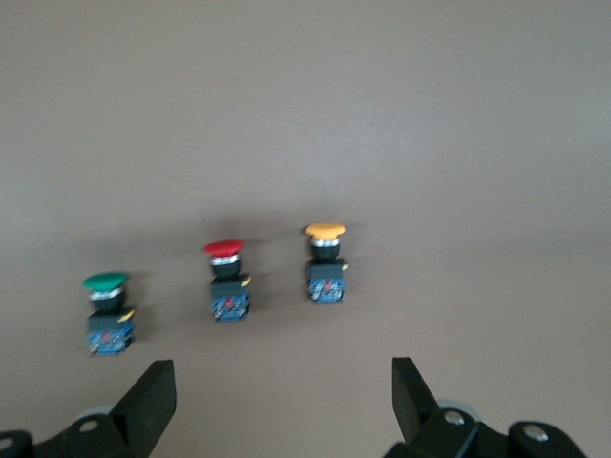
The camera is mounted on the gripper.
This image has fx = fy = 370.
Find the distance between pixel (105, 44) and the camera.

36.1 cm

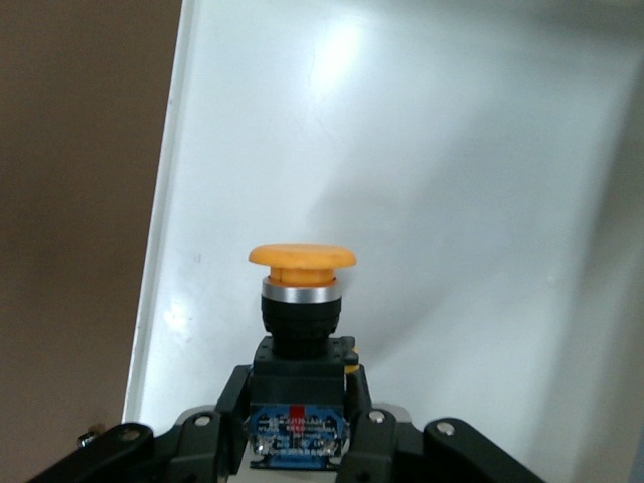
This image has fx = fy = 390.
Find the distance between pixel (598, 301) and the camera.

20.0 cm

